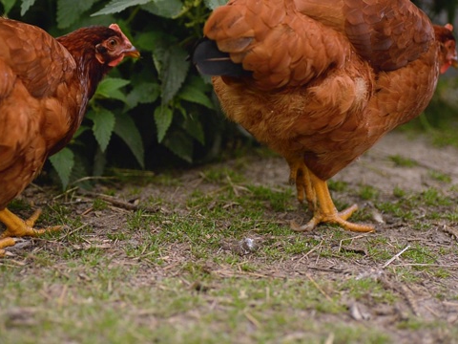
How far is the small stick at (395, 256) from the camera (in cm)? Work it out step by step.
Endpoints: (381, 268), (410, 245)
Real size ≈ 22.0 cm
Size in pixels = √((410 − 381)² + (268 − 245)²) = 37 px
Focal length ≈ 660 px
Depth = focal length × real size ÷ size in pixels = 660 × 22.0 ÷ 37 = 392.4 cm
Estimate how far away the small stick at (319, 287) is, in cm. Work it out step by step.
Endpoints: (305, 273), (331, 301)
Real size ≈ 19.8 cm
Size in pixels = √((331 − 305)² + (301 − 273)²) = 38 px
Depth = focal length × real size ÷ size in pixels = 660 × 19.8 ÷ 38 = 343.9 cm
